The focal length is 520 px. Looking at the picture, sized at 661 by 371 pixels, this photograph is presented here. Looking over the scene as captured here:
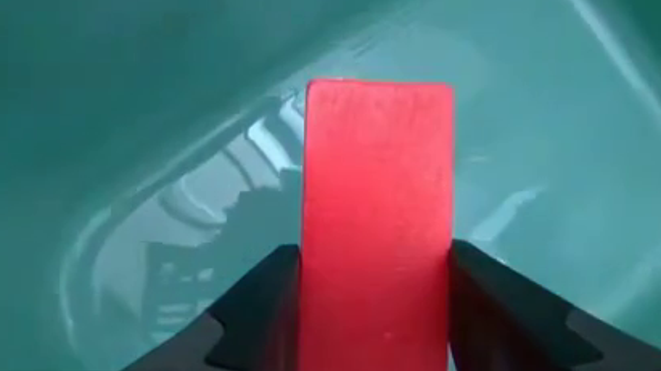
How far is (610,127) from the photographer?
0.689 ft

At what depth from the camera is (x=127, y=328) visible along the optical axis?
0.18m

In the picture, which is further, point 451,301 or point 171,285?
point 171,285

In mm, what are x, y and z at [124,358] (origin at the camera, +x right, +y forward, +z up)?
(-71, 180, -60)

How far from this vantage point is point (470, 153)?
202 millimetres

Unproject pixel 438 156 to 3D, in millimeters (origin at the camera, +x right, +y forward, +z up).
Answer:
(19, 91, 5)

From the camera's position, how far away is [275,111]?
19.2cm

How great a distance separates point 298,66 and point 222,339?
140 mm

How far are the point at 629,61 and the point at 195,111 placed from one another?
169mm

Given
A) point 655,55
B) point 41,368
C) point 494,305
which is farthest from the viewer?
point 655,55

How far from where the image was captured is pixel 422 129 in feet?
0.30

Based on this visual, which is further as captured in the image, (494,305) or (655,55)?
(655,55)

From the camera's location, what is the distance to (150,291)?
0.600ft

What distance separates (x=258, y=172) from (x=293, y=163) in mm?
13

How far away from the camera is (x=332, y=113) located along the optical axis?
90mm

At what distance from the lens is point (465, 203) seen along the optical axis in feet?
0.66

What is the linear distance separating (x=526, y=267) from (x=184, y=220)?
5.10 inches

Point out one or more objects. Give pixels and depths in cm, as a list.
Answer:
- red flat block (380,236): 8.9 cm
